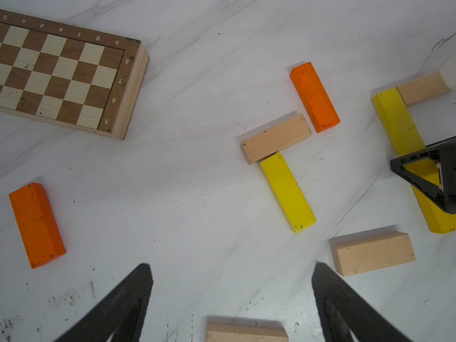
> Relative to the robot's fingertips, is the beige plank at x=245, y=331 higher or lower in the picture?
Lower.
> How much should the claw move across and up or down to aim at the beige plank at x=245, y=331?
1.4cm right, then 15.7cm down.
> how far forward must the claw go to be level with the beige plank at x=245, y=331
About 4.9cm.
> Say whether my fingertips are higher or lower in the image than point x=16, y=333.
Higher.
